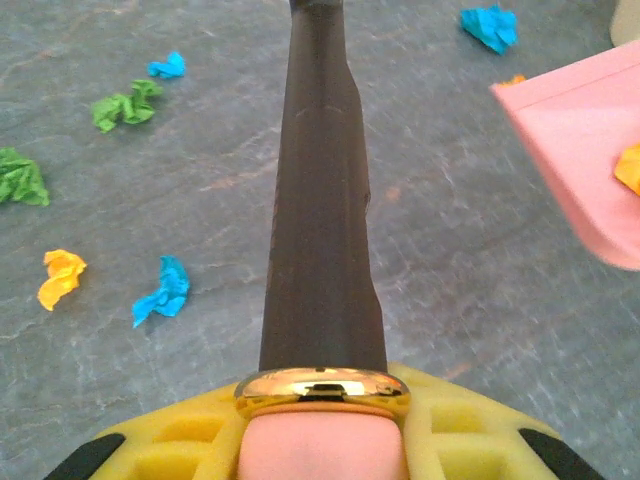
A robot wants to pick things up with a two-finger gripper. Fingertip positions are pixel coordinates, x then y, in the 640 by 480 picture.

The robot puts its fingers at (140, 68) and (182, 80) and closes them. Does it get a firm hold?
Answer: No

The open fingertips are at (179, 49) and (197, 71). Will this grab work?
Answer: No

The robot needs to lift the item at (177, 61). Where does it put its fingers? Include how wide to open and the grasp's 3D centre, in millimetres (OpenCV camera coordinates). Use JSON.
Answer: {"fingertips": [[140, 72], [195, 67]], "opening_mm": 60, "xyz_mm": [-163, -190, 434]}

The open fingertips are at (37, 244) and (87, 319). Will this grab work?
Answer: Yes

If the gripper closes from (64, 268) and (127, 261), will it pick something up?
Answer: No

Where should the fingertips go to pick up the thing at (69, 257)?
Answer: [[37, 287], [101, 277]]

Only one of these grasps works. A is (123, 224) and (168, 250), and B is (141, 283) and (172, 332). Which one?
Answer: B

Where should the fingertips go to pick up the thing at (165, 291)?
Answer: [[126, 332], [198, 267]]

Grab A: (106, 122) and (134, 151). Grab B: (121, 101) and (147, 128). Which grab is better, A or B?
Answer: B

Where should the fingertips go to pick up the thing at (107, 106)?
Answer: [[87, 114], [169, 95]]

